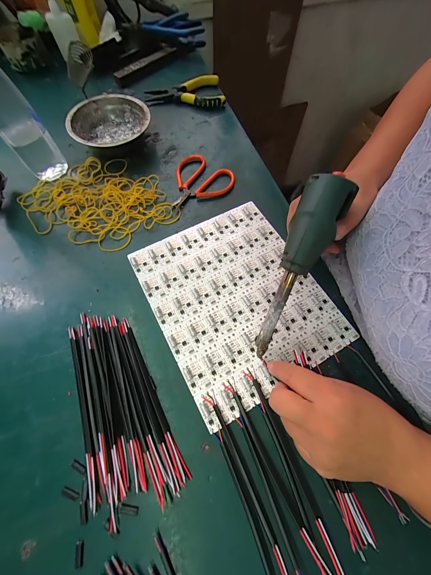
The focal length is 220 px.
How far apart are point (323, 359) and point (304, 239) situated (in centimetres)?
14.6

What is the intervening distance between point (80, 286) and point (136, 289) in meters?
0.073

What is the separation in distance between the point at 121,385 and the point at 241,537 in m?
0.174

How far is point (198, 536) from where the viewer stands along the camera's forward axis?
0.196 m

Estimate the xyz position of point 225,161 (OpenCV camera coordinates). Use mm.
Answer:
(17, -210, 370)

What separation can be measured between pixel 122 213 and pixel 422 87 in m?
0.404

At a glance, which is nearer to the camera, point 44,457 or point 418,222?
point 418,222

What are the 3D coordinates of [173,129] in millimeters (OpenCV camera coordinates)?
(-74, -281, 395)

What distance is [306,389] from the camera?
0.620ft

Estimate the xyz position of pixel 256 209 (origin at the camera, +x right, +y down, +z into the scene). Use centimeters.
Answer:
(6.3, -11.9, 33.7)

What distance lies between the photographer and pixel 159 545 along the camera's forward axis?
0.632ft

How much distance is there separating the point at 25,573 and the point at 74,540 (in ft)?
0.130

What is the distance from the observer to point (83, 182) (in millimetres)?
352

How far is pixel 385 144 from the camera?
0.253 metres

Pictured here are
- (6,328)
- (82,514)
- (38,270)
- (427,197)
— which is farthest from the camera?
(38,270)

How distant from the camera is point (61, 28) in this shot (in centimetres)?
42.0

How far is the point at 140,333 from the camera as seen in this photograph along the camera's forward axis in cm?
26.4

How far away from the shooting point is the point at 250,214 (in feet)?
1.091

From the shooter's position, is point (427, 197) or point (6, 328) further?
point (6, 328)

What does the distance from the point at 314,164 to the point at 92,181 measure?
0.972 metres

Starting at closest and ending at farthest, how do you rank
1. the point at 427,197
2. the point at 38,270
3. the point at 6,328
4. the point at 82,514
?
the point at 427,197 → the point at 82,514 → the point at 6,328 → the point at 38,270

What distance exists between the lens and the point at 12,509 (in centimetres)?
19.8

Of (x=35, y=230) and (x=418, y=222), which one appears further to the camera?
(x=35, y=230)
